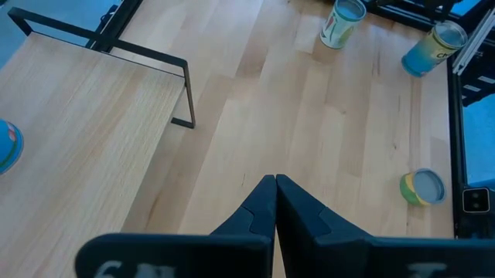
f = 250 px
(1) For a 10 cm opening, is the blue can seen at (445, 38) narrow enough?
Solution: Yes
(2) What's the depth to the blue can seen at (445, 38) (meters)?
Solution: 0.487 m.
